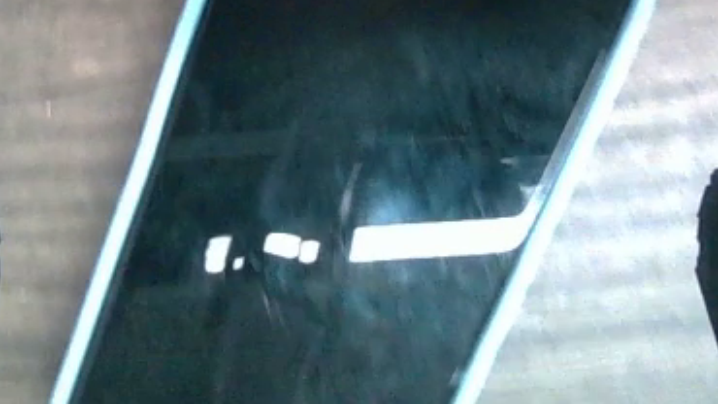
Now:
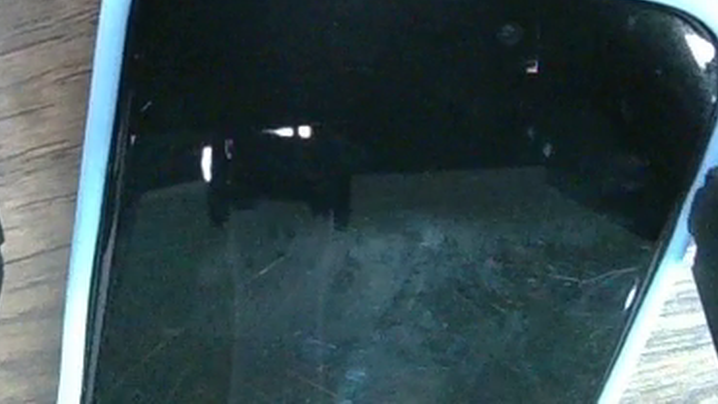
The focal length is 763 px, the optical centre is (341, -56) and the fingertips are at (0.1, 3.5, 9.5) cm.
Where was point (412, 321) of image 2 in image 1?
[404, 142]
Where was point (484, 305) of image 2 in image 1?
[454, 142]
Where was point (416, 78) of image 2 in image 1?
out of view
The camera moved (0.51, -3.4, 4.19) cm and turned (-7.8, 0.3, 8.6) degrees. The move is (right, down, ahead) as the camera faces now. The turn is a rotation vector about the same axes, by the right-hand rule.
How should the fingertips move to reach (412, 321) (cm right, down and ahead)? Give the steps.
In image 1: (404, 142)
Lens distortion: small
With the camera's turn undone = (404, 142) rotated by (7.8, -0.3, -8.6) degrees = (419, 24)
Shift in y = 24 − 321 = -297 px
Pixels from centre = 24 − (-56) = 80 px
Depth = (focal length × move down − pixels from centre × move ahead) ÷ shift = (763 × (-3.4) − 80 × 4.19) ÷ (-297) = (-2594.2 − 335.2) ÷ (-297) = -2929.4 ÷ (-297) = 9.9 cm
Right of the camera = (x − centre x) × depth ÷ focal length = (412 − 341) × 9.9 ÷ 763 = 0.9 cm
Down from the camera = (y − centre y) × depth ÷ focal length = (321 − (-56)) × 9.9 ÷ 763 = 4.9 cm
From the fingertips = (right, down, depth) − fingertips = (0.9, 4.9, 9.9) − (0.1, 3.5, 9.5) = (0.8, 1.4, 0.4) cm
Between the fingers? maybe
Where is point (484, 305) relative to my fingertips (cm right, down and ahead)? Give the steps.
In image 1: (454, 142)
Lens distortion: small
With the camera's turn undone = (454, 142) rotated by (7.8, -0.3, -8.6) degrees = (467, 16)
Shift in y = 16 − 305 = -289 px
Pixels from centre = 16 − (-56) = 72 px
Depth = (focal length × move down − pixels from centre × move ahead) ÷ shift = (763 × (-3.4) − 72 × 4.19) ÷ (-289) = (-2594.2 − 301.68) ÷ (-289) = -2895.88 ÷ (-289) = 10.0 cm
Right of the camera = (x − centre x) × depth ÷ focal length = (484 − 341) × 10.0 ÷ 763 = 1.9 cm
Down from the camera = (y − centre y) × depth ÷ focal length = (305 − (-56)) × 10.0 ÷ 763 = 4.7 cm
From the fingertips = (right, down, depth) − fingertips = (1.9, 4.7, 10.0) − (0.1, 3.5, 9.5) = (1.8, 1.2, 0.5) cm
Between the fingers? maybe
